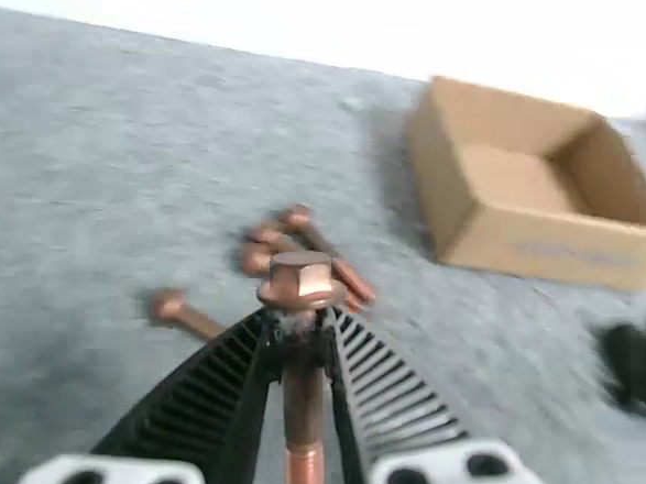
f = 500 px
1. depth from camera for the spot at pixel (124, 370)
About 0.214m
2. Which is nearer in depth, the spot at pixel (40, 365) or the spot at pixel (387, 35)?
The spot at pixel (40, 365)
3. Compute the norm of the vector from the spot at pixel (517, 293) to the spot at pixel (387, 35).
About 0.275m
4. Which is the far one, the spot at pixel (608, 292) or the spot at pixel (46, 252)?
The spot at pixel (608, 292)
